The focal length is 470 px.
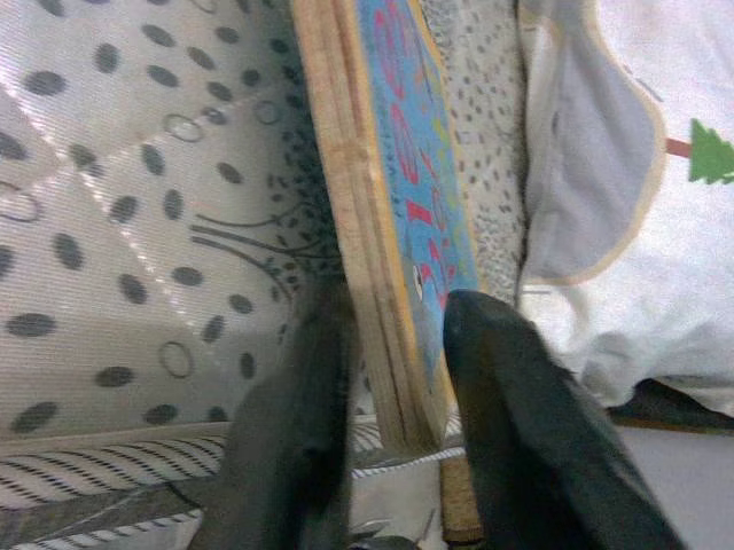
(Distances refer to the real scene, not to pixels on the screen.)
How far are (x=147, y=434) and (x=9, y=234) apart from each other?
0.049 meters

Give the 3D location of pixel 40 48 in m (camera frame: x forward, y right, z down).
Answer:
(0.096, -0.069, -0.047)

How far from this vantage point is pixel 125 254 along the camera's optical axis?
104 millimetres

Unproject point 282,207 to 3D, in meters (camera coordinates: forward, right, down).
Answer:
(0.140, -0.027, -0.020)

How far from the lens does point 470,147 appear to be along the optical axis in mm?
285

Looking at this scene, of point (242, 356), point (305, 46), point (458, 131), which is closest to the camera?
point (305, 46)

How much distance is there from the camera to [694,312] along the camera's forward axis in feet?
1.031

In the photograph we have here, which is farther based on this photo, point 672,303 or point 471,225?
point 672,303

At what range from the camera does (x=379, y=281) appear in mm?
86

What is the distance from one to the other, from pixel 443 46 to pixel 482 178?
3.25 inches

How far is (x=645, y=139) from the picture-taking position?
32.4 cm

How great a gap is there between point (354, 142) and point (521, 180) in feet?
0.996

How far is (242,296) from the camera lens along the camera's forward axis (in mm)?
125

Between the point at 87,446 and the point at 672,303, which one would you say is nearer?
the point at 87,446

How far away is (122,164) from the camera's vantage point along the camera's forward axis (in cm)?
10.6

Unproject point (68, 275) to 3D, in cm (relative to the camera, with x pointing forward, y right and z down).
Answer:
(9.5, -6.3, 0.0)

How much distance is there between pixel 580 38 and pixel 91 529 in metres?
0.421

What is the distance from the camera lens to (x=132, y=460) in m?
0.097

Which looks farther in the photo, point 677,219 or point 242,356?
point 677,219

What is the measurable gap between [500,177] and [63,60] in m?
0.277

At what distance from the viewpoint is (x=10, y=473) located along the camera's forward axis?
0.083 meters

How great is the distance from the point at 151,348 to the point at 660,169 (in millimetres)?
339

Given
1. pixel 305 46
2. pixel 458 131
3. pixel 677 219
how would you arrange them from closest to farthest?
pixel 305 46 → pixel 458 131 → pixel 677 219
